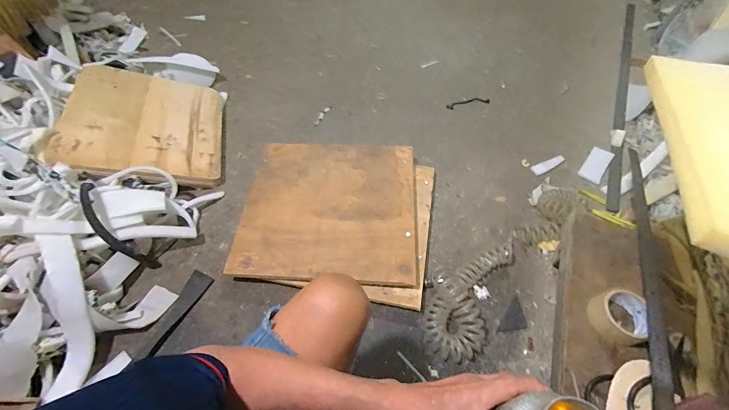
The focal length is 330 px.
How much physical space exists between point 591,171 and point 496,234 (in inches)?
17.96

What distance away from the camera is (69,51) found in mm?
1265

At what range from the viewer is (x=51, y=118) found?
0.988 metres

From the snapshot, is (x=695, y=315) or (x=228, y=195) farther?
(x=228, y=195)

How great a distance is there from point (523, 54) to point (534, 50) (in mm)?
82

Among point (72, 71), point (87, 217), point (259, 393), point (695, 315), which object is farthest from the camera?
point (72, 71)

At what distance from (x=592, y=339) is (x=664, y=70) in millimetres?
483

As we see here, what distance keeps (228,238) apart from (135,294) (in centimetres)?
26.6

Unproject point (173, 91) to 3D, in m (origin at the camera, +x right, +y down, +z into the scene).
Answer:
(-0.691, -0.412, 1.212)

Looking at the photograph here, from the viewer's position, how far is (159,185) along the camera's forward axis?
951 millimetres

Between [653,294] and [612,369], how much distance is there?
0.552 feet

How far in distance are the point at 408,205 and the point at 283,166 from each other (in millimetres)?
408

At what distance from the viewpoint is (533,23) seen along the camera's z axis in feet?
5.738

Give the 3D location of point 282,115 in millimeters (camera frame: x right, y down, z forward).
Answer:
(-317, -347, 1290)

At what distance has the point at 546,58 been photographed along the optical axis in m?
1.536

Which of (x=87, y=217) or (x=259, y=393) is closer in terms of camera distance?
(x=259, y=393)

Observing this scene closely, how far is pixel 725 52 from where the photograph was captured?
1.084m

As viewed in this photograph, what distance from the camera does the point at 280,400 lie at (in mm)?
353

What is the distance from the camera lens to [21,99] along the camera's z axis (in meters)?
0.969

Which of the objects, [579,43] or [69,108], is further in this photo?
[579,43]

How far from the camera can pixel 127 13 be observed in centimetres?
163.0

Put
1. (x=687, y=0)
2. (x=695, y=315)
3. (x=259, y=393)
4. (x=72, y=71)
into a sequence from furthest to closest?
(x=687, y=0) → (x=72, y=71) → (x=695, y=315) → (x=259, y=393)

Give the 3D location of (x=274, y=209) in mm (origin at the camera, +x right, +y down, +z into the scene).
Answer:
(-256, 12, 952)
